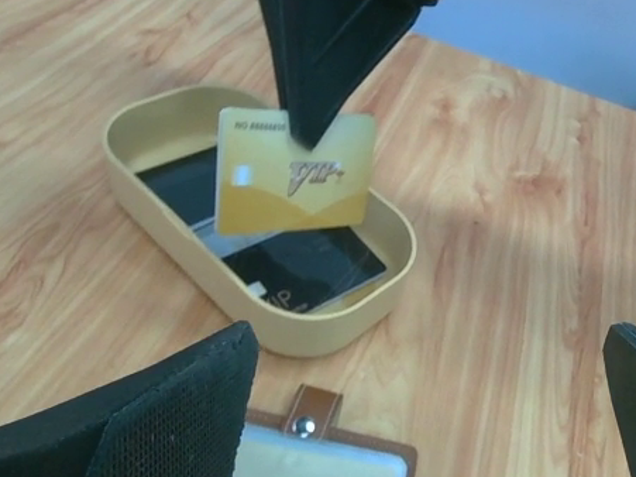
(1) In terms of distance to the camera, which is greater: the spot at pixel (633, 357) or the spot at pixel (284, 459)?
Solution: the spot at pixel (284, 459)
(2) Estimate how far the spot at pixel (340, 428) lies from the spot at pixel (284, 459) in the physical scene.
Solution: roughly 4.1 centimetres
(3) Can you tell how far the spot at pixel (340, 428) is from the camera?
Solution: roughly 29.6 centimetres
(4) What distance is the spot at pixel (260, 155) from the camera at?
Solution: roughly 27.3 centimetres
(5) The spot at pixel (291, 106) is how far from the camera?
Solution: roughly 27.2 centimetres
(6) please estimate depth for the spot at pixel (412, 384)
Solution: roughly 32.0 centimetres
